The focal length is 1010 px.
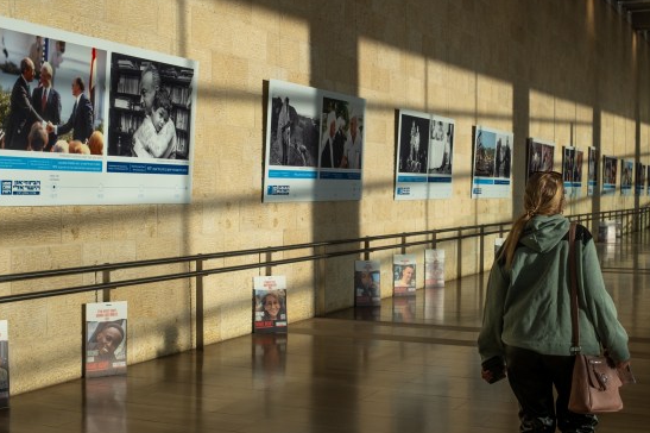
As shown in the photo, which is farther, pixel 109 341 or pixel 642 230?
pixel 642 230

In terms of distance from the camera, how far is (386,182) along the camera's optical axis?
53.4ft

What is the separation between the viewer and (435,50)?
18.2 meters

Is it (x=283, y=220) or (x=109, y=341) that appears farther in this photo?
(x=283, y=220)

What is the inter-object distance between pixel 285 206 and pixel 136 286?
3.33 metres

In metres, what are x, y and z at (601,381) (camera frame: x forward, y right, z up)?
(4.77, 1.31, -0.78)

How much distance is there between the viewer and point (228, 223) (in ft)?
38.6

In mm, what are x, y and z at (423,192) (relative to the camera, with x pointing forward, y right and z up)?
(17861, 1748, 431)

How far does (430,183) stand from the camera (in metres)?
18.2

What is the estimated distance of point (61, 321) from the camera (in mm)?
9113

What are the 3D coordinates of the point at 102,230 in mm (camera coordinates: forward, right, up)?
(9656, -2127, -131)

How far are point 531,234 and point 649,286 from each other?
1385 centimetres

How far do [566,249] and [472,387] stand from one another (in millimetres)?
4331

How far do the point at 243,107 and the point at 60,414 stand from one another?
5.16 m

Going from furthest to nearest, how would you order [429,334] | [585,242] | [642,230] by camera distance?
[642,230], [429,334], [585,242]

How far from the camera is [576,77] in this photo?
96.4 feet

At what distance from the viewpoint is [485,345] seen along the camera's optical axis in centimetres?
511

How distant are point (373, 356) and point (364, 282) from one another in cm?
410

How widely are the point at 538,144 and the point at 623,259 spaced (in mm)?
3480

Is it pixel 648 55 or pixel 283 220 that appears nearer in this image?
pixel 283 220

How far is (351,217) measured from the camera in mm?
15055

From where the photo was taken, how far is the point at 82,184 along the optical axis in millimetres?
9296

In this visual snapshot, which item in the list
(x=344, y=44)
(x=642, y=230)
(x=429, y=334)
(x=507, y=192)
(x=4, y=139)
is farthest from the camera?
(x=642, y=230)
